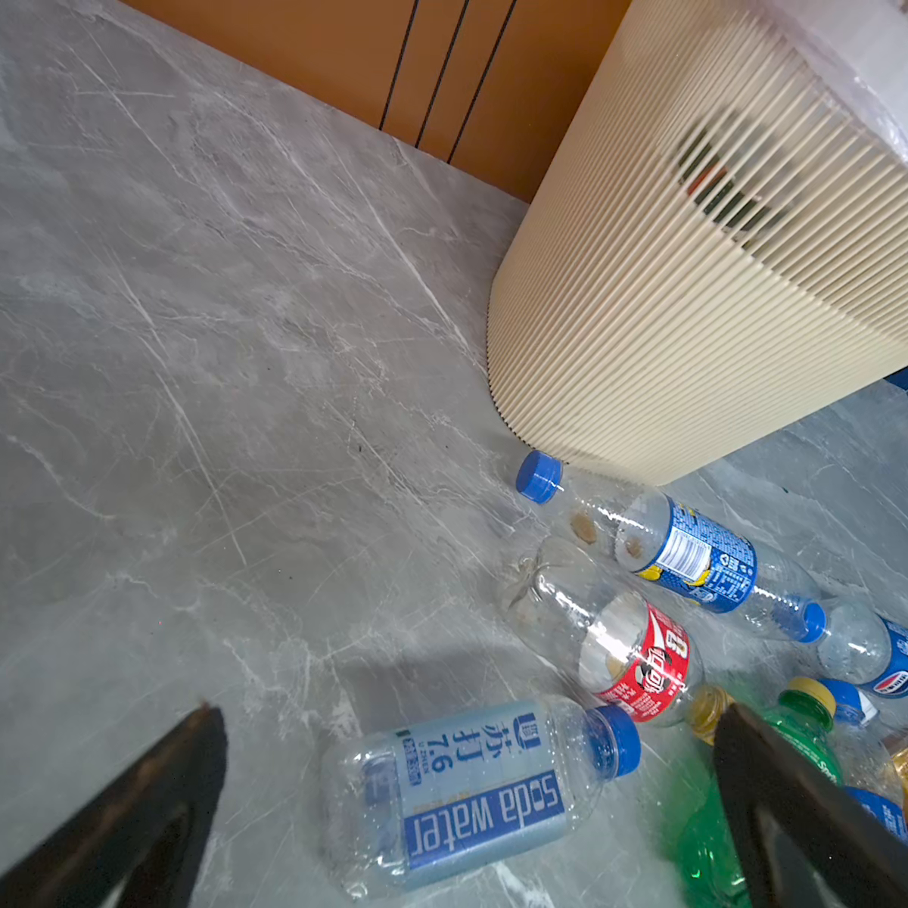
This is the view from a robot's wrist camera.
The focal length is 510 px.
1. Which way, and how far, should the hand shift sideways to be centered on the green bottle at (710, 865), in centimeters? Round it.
Around 13 centimeters right.
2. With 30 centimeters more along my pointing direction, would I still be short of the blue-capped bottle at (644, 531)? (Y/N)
N.
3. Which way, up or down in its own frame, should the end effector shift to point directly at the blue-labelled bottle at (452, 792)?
Move down.
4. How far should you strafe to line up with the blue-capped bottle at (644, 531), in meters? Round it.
My estimate is 0.12 meters right.
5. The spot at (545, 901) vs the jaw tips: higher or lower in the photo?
The spot at (545, 901) is lower in the photo.
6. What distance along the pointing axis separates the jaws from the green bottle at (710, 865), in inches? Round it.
Around 4 inches to go.
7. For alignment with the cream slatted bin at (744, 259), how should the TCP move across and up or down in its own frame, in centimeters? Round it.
It's 13 centimeters right and 5 centimeters up.
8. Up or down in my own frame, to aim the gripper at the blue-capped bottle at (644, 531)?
The gripper should go down.
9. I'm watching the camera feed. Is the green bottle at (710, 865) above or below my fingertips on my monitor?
In the picture, the green bottle at (710, 865) is below the fingertips.
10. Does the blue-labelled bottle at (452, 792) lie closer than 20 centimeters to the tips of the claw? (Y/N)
Y.
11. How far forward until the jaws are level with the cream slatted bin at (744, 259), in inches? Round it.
Around 7 inches forward.
